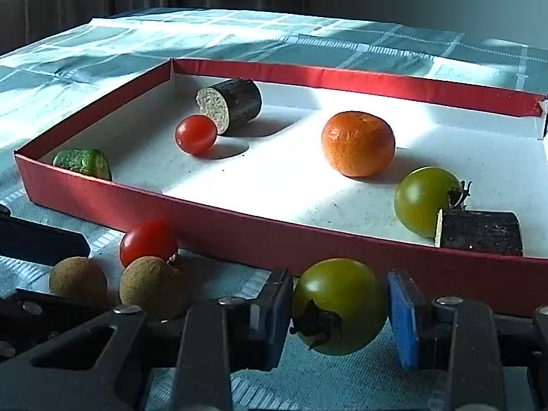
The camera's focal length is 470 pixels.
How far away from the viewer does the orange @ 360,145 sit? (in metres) The depth is 0.266 m.
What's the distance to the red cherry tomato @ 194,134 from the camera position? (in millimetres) The red cherry tomato @ 194,134 sits about 290 mm away.
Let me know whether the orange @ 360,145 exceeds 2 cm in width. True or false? true
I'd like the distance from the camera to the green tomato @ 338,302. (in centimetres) Approximately 12.7 cm.
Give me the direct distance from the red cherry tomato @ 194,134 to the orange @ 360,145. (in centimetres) ~10.6 cm
